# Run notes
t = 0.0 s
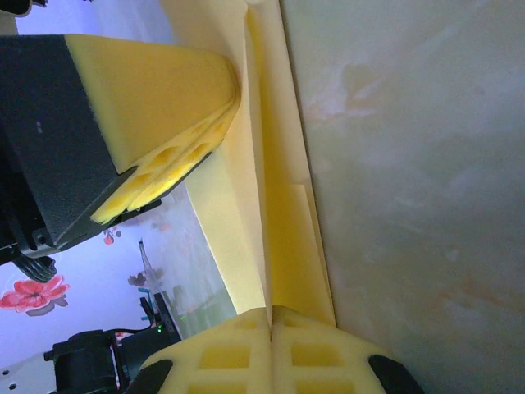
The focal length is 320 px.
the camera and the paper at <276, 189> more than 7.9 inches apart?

No.

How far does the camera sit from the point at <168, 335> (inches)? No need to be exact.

It's 17 inches away.

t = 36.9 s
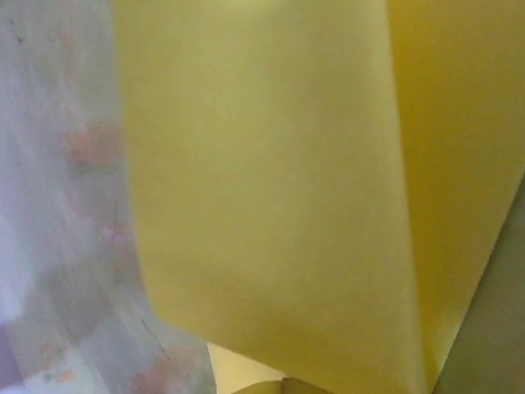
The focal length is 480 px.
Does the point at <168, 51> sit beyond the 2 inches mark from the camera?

Yes.

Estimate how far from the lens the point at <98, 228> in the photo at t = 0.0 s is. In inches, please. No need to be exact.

Looks like 4 inches.

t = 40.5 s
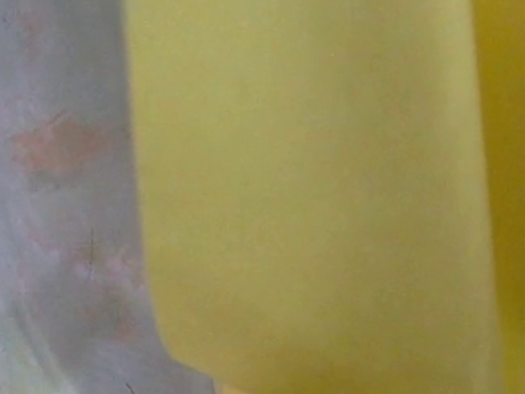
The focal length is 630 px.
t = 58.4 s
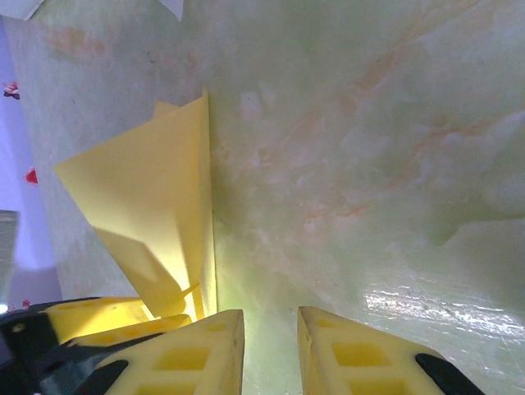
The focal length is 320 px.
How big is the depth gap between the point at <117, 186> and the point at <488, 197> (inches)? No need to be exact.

Depth difference is 3 inches.

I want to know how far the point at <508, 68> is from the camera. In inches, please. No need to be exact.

The point at <508, 68> sits about 3 inches away.

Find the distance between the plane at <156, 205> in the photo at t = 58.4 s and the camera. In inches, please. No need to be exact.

It's about 7 inches away.

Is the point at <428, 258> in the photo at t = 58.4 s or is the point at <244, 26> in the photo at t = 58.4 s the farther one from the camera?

The point at <244, 26> in the photo at t = 58.4 s, I'd say.

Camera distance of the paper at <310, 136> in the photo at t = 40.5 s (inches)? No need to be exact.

About 3 inches from the camera.

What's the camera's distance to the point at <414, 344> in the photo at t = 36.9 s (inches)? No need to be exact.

Estimated at 3 inches.

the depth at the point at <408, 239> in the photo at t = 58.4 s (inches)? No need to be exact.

Looks like 4 inches.

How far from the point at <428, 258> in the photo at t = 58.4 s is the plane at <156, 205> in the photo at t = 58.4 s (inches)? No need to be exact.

Just about 5 inches.

